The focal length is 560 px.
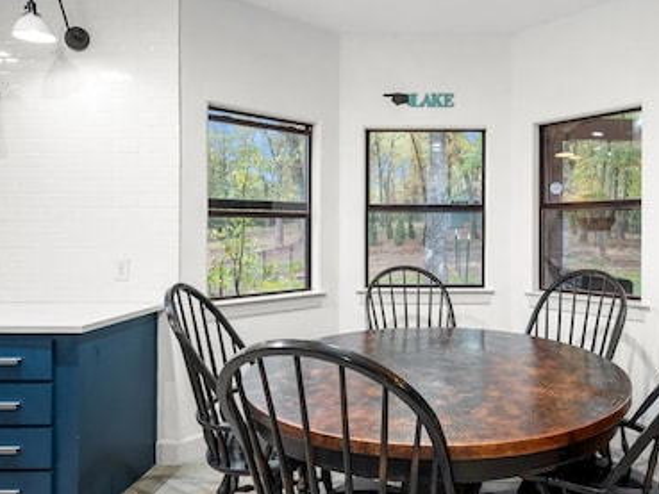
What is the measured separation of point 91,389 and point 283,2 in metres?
2.33

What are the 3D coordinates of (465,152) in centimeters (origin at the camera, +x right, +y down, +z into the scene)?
(95, -66, 378)

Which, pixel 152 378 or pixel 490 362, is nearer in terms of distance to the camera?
pixel 490 362

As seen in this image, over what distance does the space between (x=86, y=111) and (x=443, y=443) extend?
2.78 meters

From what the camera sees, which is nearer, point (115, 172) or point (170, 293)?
point (170, 293)

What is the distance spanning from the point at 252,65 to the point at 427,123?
1.19 metres

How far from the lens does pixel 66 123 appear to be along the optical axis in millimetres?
3218

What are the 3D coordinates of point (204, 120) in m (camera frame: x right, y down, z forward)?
(-0.69, -0.72, 3.24)

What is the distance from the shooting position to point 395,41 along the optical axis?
12.2ft

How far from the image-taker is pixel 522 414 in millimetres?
1452

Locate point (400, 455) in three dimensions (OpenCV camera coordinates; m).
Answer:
(0.17, 0.47, 1.27)

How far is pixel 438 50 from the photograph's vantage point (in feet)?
12.1

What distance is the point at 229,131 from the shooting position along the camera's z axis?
137 inches

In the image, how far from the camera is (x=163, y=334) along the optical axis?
10.4 feet

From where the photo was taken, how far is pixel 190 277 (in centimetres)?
319

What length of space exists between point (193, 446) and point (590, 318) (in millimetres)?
2384

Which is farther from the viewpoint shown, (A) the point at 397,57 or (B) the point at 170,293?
(A) the point at 397,57

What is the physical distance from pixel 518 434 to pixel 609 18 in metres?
2.76

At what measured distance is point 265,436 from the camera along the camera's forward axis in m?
1.56

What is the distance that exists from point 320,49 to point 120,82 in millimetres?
1267

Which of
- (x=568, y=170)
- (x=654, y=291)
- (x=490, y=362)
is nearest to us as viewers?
(x=490, y=362)

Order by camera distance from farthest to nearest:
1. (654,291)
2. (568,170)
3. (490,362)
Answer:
(568,170), (654,291), (490,362)

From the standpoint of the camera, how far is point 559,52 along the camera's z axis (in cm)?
335
